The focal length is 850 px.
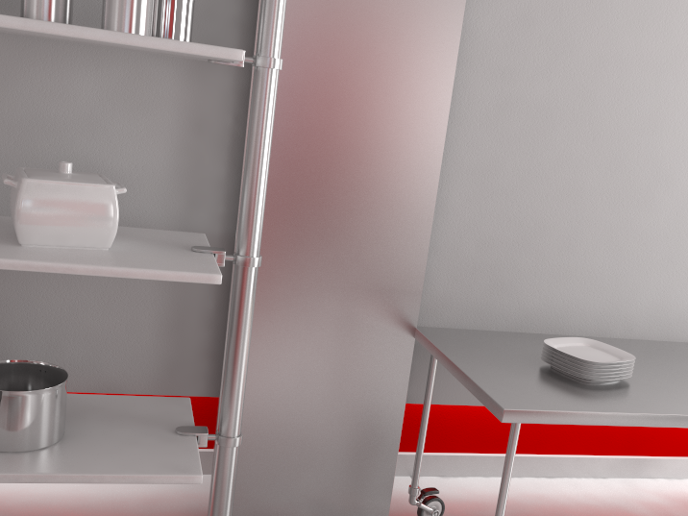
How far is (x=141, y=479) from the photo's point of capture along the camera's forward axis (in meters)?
2.06

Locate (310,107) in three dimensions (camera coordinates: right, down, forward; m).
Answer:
(-0.09, -0.43, 2.47)

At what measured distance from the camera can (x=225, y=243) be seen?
2571mm

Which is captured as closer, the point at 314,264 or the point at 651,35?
the point at 314,264

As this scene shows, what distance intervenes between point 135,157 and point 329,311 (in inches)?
28.6

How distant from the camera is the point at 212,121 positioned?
2.49 m

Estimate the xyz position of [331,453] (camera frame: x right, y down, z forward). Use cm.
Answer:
(-4, 63, 272)

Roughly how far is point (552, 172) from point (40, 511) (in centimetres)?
194

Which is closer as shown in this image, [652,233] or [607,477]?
[652,233]

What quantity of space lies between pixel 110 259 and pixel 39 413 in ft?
1.44

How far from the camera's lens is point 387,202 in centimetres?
259

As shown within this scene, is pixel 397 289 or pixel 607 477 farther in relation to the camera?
pixel 607 477

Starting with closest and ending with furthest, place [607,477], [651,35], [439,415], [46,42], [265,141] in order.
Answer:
[265,141] < [46,42] < [651,35] < [439,415] < [607,477]

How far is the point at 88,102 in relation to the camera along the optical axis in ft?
7.88

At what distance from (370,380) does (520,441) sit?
920mm

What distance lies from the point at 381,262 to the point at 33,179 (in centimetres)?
106

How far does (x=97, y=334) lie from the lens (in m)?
2.54

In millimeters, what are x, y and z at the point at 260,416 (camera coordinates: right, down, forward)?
(-258, 493, 2637)

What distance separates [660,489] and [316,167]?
1995 millimetres

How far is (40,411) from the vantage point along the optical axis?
210cm

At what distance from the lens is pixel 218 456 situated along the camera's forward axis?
2354 millimetres

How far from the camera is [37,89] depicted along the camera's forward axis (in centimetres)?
237

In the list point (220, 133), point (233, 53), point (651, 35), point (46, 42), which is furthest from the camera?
point (651, 35)
